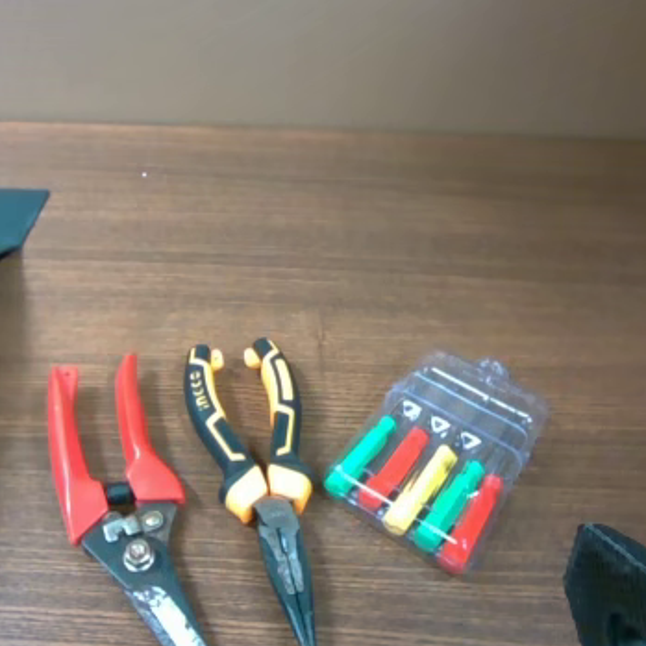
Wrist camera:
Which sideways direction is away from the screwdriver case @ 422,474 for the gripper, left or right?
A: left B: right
A
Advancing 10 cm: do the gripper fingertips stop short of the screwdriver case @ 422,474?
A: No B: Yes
B
